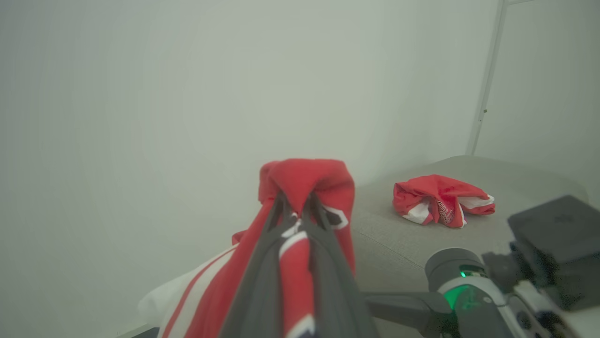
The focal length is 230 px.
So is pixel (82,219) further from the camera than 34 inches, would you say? No.
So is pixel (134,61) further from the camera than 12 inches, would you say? Yes.
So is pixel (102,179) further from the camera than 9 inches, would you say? Yes.
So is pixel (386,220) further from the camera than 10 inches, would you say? Yes.
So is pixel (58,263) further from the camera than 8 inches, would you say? Yes.
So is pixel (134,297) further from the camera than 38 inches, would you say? No.
